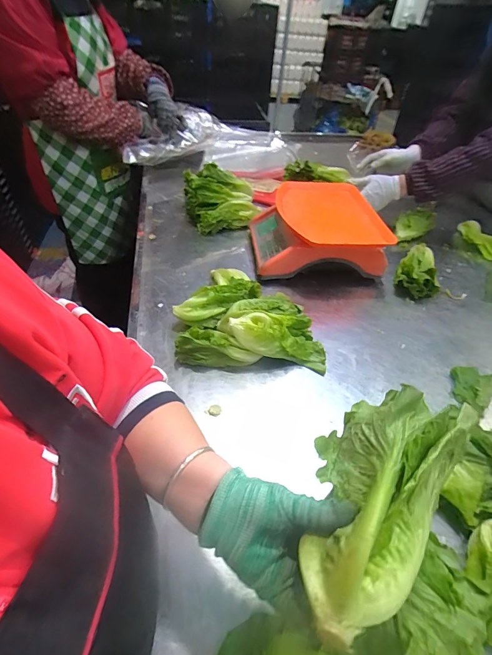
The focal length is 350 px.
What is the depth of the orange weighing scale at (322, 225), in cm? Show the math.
Edges: (250, 242), (396, 239)
Actual size ≈ 36.1 cm
Apparent size = √((396 − 250)² + (242 − 239)²) = 146 px
Distance from the camera = focal length × actual size ÷ apparent size = 350 × 36.1 ÷ 146 = 86.5 cm
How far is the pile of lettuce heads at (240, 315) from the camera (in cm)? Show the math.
Edges: (174, 339), (324, 349)
Actual size ≈ 29.4 cm
Apparent size = √((324 − 174)² + (349 − 339)²) = 150 px
Distance from the camera = focal length × actual size ÷ apparent size = 350 × 29.4 ÷ 150 = 68.6 cm
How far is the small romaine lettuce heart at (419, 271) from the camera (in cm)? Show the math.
Edges: (417, 243), (417, 300)
Actual size ≈ 13.5 cm
Apparent size = 300 − 243 = 57 px
Distance from the camera = focal length × actual size ÷ apparent size = 350 × 13.5 ÷ 57 = 82.9 cm
